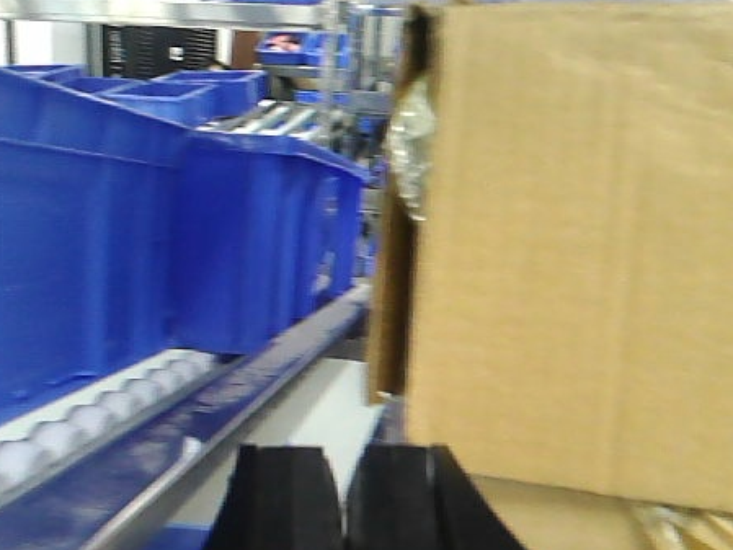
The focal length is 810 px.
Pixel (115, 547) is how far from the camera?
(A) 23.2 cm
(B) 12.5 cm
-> A
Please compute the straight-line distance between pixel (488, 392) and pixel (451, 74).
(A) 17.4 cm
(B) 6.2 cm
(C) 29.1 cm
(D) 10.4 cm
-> D
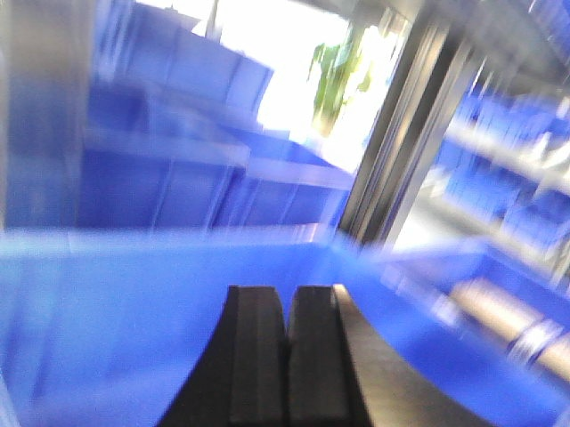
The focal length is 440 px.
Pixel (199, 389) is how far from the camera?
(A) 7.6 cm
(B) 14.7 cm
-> A
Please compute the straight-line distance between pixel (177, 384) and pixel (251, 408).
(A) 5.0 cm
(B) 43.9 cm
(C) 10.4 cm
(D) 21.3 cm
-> B
